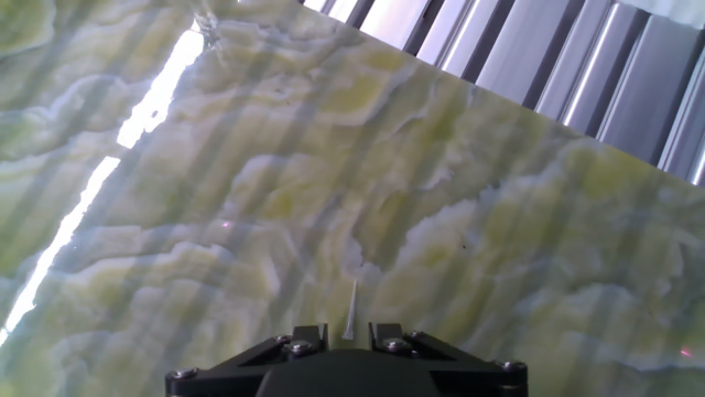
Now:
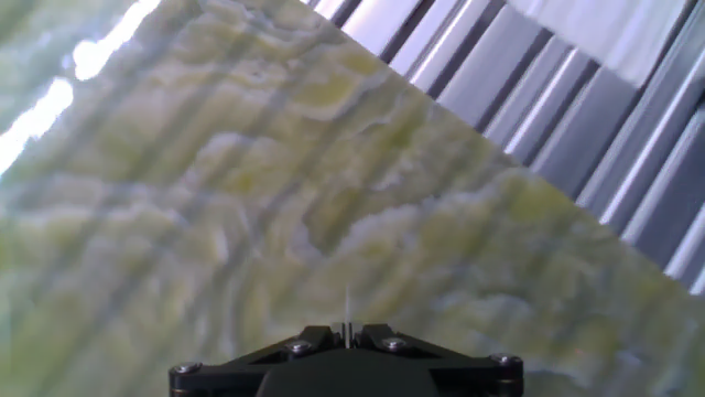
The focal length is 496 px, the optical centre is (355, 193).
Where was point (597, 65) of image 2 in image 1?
[647, 14]
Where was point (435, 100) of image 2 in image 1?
[473, 83]
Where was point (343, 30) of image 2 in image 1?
[361, 30]
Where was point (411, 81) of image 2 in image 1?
[442, 67]
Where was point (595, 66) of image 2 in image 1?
[645, 16]
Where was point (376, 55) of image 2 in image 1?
[399, 49]
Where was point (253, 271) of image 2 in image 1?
[309, 298]
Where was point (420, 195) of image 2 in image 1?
[476, 187]
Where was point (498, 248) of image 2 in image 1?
[577, 231]
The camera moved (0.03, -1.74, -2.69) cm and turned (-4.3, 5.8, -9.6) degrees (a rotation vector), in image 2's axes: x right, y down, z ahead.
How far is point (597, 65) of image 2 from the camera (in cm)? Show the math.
Same point in image 1: (647, 14)
Lens distortion: small
Corrected for the turn = (647, 14) rotated by (4.3, -5.8, 9.6) degrees = (617, 28)
Disparity in y = 28 - 65 = -37 px
Pixels from centre = 28 - 193 = -165 px
Depth = (focal length · move down - pixels from centre · move ahead) / disparity = (496 · (-1.74) - (-165) · (-2.69)) / (-37) = (-863.04 - 443.85) / (-37) = -1306.89 / (-37) = 35.3 cm
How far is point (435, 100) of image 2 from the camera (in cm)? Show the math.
Same point in image 1: (473, 83)
Lens distortion: small
Corrected for the turn = (473, 83) rotated by (4.3, -5.8, 9.6) degrees = (442, 63)
Disparity in y = 63 - 100 = -37 px
Pixels from centre = 63 - 193 = -130 px
Depth = (focal length · move down - pixels from centre · move ahead) / disparity = (496 · (-1.74) - (-130) · (-2.69)) / (-37) = (-863.04 - 349.7) / (-37) = -1212.74 / (-37) = 32.8 cm
